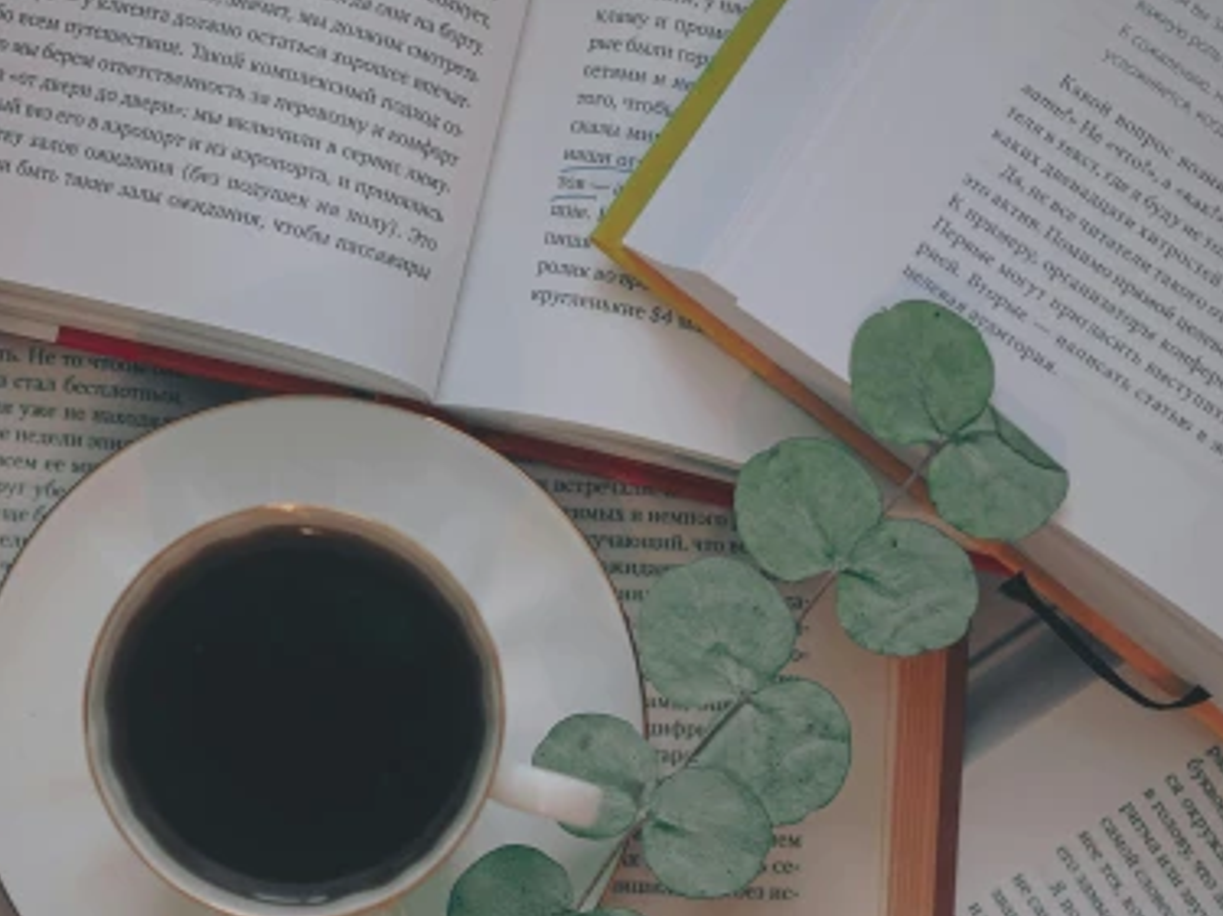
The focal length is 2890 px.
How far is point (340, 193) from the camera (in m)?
0.58
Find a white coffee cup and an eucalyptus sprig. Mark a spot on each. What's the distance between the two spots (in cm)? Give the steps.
White coffee cup: pixel (396, 868), depth ≈ 54.8 cm
Eucalyptus sprig: pixel (679, 819), depth ≈ 54.3 cm
Difference across the image ≈ 5.4 cm
Depth difference = 54.8 − 54.3 = 0.5 cm
Distance = √(difference across the image² + depth difference²) = √(5.4² + 0.5²) = 5.4 cm
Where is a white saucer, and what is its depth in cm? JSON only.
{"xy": [66, 620], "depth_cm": 57.7}
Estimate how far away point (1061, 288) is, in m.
0.56
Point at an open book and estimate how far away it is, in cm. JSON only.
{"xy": [92, 412], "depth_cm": 61.2}
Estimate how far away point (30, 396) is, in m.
0.61
